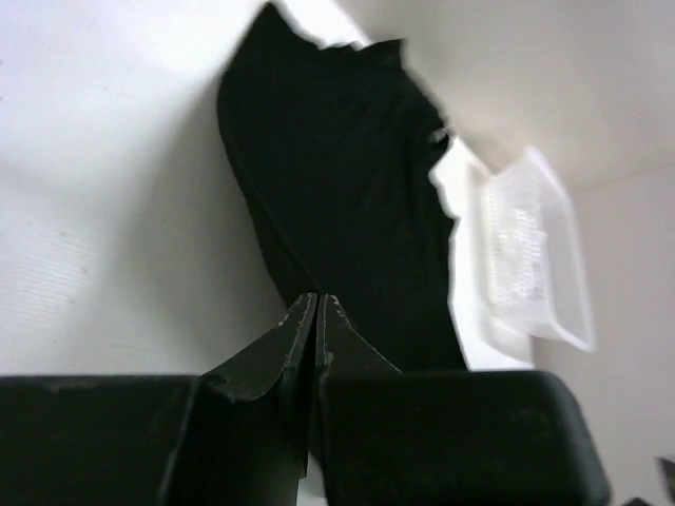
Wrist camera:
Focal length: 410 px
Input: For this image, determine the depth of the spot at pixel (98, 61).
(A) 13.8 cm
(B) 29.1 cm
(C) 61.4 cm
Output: B
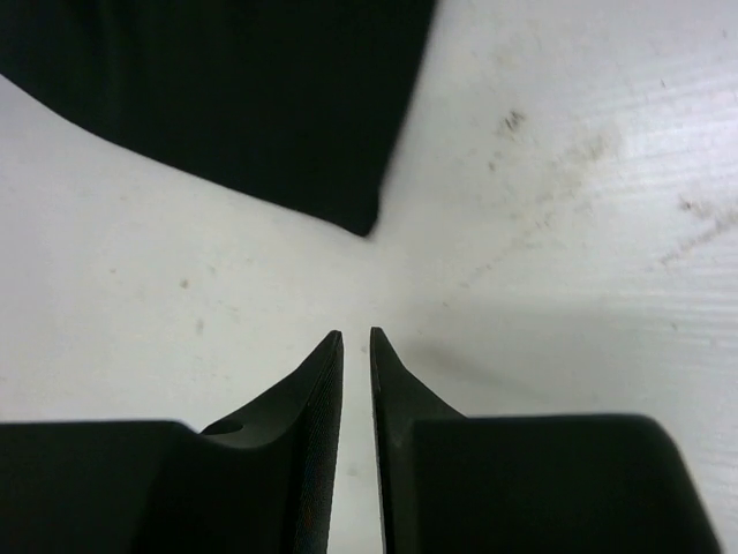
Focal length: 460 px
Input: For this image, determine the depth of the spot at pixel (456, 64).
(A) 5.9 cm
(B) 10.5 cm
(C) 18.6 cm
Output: C
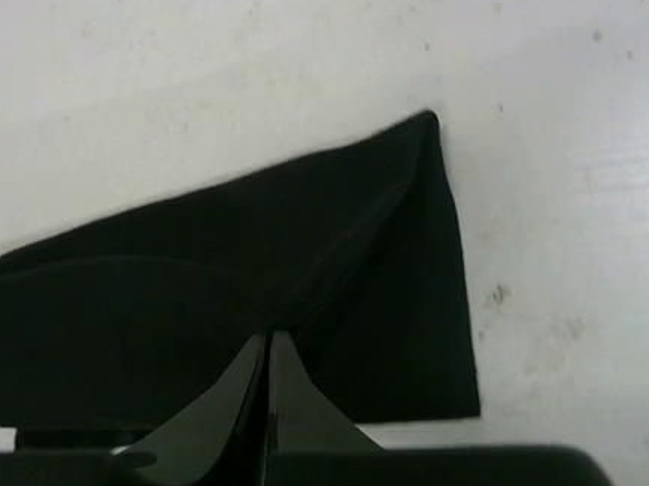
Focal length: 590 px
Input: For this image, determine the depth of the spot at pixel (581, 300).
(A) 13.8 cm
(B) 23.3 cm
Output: B
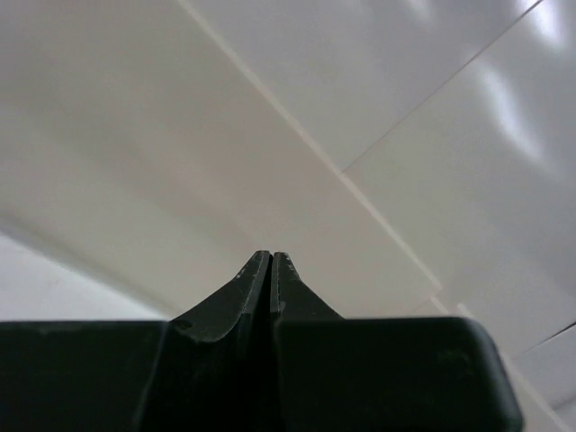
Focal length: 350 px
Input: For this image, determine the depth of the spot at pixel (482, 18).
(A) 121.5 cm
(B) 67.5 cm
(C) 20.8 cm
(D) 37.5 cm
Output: B
